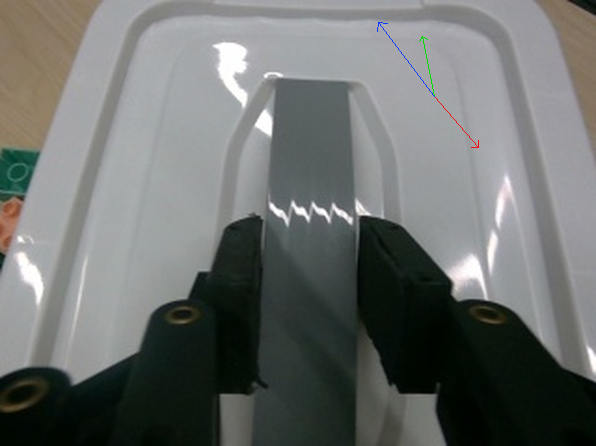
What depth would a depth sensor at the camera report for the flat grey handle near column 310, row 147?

about 13.4 centimeters

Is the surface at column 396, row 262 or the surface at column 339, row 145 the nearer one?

the surface at column 396, row 262

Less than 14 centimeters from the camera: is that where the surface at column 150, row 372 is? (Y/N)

Y

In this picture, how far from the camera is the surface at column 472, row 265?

about 13.5 centimeters

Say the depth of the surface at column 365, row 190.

about 15.0 centimeters

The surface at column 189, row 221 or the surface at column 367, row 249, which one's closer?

the surface at column 367, row 249

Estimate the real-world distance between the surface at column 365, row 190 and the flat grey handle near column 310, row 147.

about 2.9 centimeters

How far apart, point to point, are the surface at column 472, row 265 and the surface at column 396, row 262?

about 6.4 centimeters

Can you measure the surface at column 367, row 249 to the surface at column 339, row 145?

about 5.2 centimeters

